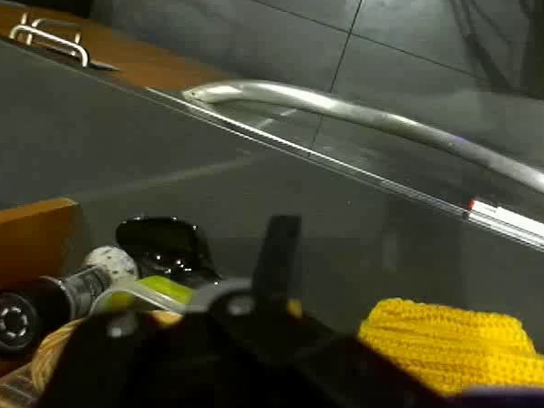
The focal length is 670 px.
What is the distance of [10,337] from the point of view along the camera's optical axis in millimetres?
559

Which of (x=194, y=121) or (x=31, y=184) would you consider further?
(x=31, y=184)

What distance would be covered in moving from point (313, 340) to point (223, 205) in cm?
52.6

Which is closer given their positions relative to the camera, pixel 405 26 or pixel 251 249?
pixel 251 249

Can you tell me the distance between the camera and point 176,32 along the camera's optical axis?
1.555 meters

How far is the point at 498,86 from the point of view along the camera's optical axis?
4.324 feet

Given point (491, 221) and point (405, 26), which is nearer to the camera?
point (491, 221)

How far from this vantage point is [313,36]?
4.751 ft

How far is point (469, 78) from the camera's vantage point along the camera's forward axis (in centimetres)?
133.6

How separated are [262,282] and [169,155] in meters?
0.518

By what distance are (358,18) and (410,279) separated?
0.953m

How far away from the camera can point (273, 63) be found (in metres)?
1.493

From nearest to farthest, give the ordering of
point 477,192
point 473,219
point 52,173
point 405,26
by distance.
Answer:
point 473,219
point 477,192
point 52,173
point 405,26

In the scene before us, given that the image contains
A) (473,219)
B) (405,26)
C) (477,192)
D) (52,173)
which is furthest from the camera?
(405,26)

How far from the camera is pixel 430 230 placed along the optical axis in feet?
1.849

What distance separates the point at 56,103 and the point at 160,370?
59.9 centimetres

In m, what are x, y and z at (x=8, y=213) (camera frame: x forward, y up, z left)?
(0.632, -0.008, 0.231)

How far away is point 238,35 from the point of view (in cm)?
151.0

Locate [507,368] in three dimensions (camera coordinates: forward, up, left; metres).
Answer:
(0.517, -0.131, -0.186)

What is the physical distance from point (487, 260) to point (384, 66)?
0.918m

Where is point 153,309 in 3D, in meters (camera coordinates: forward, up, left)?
(0.586, -0.088, 0.098)

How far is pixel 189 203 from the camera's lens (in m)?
0.635

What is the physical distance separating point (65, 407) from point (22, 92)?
635mm
